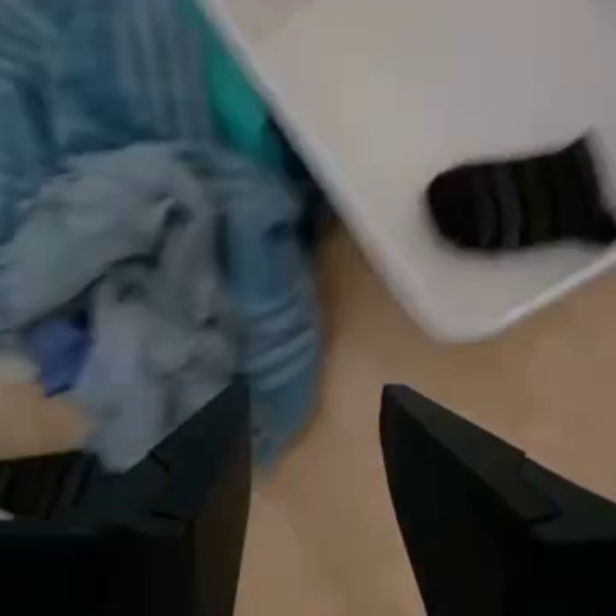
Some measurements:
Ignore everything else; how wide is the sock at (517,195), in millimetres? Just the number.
68

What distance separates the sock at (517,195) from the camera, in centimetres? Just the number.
40.8

